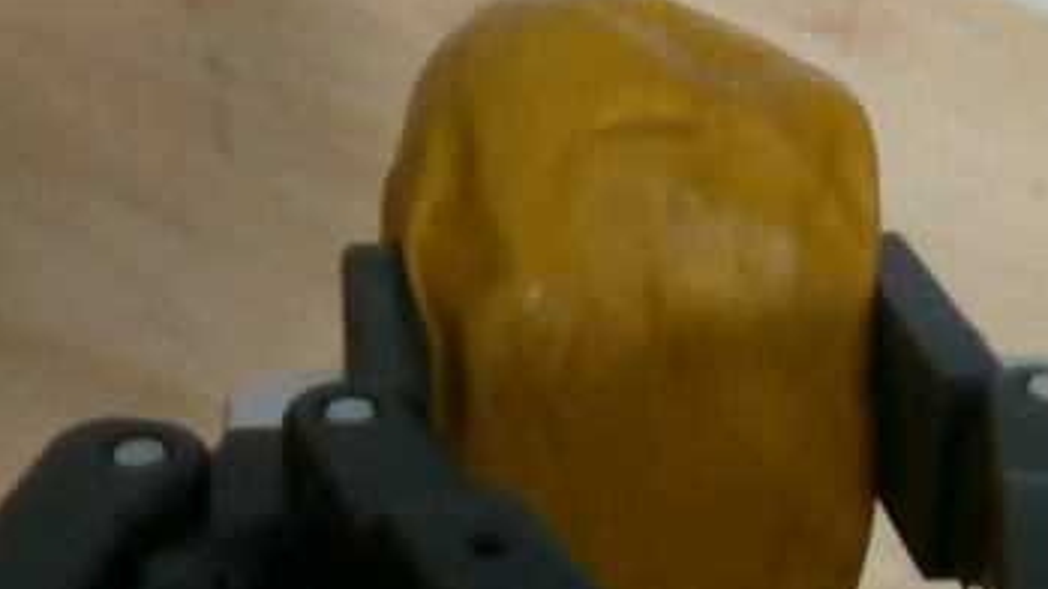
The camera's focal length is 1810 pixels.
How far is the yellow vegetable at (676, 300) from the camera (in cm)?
17.3
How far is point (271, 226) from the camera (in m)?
0.319
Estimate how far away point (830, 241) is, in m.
0.174
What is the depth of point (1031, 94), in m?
0.331
